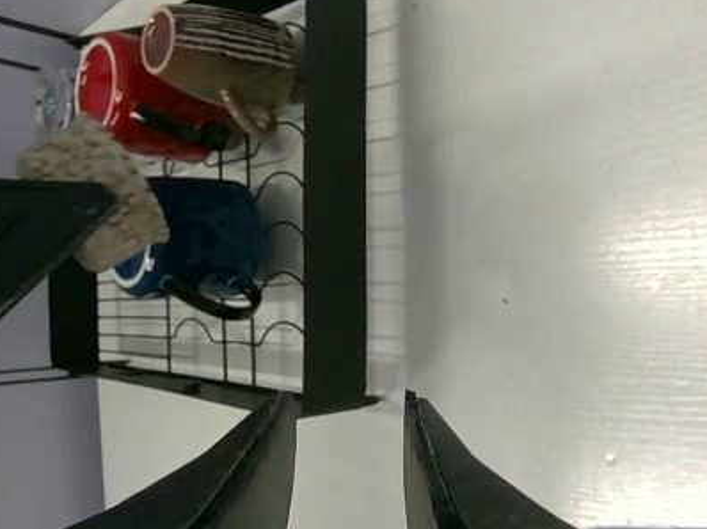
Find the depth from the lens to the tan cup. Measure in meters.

0.445

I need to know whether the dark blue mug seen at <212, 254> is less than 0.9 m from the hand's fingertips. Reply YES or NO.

YES

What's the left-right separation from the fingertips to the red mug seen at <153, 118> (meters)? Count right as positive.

-0.149

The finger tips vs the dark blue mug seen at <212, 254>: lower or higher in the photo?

lower

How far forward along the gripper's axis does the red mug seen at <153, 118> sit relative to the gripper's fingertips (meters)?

0.339

